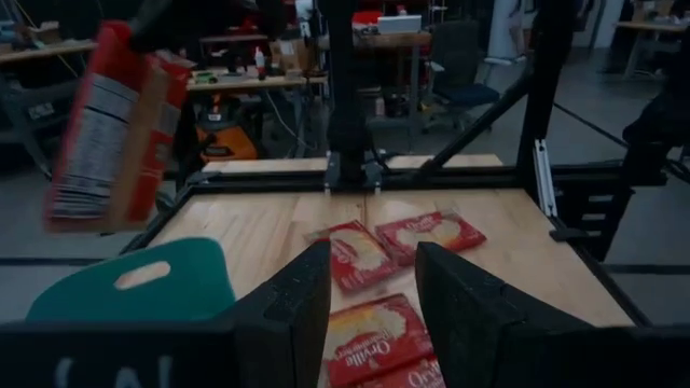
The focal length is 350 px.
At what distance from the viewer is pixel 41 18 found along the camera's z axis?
3.518 meters

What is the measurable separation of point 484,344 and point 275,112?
134.51 inches

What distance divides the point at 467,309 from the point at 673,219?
288.3cm

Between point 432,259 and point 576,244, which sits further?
point 576,244

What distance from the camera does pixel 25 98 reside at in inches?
121.56

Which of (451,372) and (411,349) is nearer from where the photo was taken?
(451,372)

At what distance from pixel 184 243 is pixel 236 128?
2.643 metres

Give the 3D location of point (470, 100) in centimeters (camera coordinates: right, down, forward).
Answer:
(117.6, -92.1, 331.9)

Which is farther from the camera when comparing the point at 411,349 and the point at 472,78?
the point at 472,78

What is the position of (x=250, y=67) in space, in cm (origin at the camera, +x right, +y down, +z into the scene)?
(-91.1, -122.4, 327.6)

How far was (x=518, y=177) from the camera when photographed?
73.7 cm

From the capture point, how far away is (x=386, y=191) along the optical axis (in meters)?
0.756

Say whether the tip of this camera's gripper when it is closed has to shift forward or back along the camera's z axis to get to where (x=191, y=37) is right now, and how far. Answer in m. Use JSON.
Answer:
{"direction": "forward", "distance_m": 0.185}

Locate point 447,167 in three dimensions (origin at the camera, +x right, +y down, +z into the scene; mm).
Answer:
(231, -68, 801)

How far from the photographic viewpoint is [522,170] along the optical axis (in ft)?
2.367

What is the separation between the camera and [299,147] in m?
3.260

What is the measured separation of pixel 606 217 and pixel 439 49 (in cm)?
309.9

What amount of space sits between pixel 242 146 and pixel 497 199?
2.540 metres

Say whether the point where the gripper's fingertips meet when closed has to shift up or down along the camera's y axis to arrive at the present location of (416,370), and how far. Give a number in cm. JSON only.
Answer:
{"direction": "down", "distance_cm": 16.4}

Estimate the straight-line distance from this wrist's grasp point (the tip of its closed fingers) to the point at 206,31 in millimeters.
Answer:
280

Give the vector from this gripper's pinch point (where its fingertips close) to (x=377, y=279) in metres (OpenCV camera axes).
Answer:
(0.034, 0.099, 0.392)

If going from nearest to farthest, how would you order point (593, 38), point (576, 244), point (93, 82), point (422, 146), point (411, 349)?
point (93, 82) < point (411, 349) < point (576, 244) < point (422, 146) < point (593, 38)

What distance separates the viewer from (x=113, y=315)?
40.2 centimetres

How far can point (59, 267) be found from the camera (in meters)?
2.027

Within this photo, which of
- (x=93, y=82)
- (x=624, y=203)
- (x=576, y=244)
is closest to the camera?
(x=93, y=82)

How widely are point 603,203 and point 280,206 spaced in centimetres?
67.9

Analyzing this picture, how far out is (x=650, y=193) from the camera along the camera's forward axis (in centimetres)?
244.5
